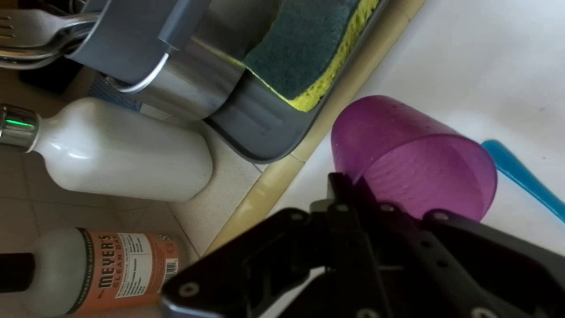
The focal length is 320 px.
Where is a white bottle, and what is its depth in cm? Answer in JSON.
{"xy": [128, 150], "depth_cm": 25.9}
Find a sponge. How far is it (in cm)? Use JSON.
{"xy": [304, 49], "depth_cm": 21.6}
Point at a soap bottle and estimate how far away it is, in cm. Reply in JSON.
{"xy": [128, 265], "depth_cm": 27.2}
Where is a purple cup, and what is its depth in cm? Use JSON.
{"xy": [384, 128], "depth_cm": 16.3}
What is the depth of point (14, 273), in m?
0.227
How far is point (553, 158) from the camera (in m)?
0.323
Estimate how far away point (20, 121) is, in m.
0.220
